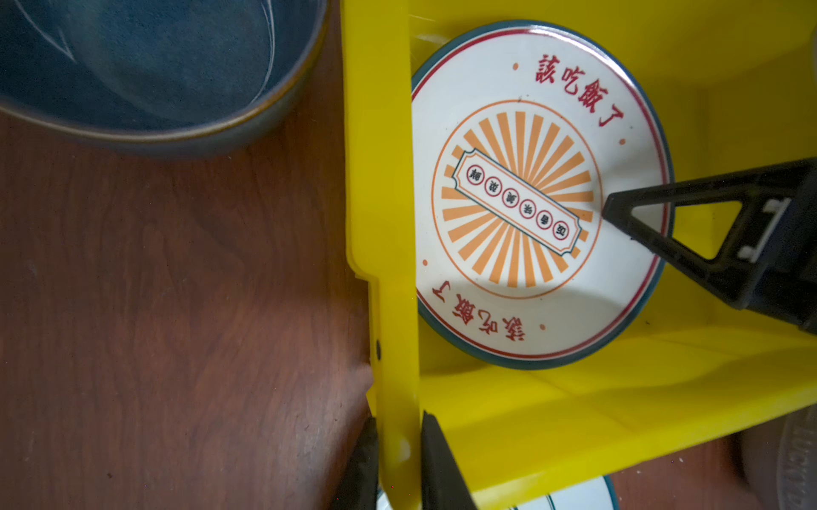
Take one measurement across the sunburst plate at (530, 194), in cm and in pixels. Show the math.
Physical span ≈ 20.3 cm
Edges: (539, 25), (548, 367)
Span in pixels = √((548 - 539)² + (367 - 25)²) = 342 px
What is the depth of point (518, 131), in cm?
19.9
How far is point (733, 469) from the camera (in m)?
0.300
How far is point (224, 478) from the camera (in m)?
0.159
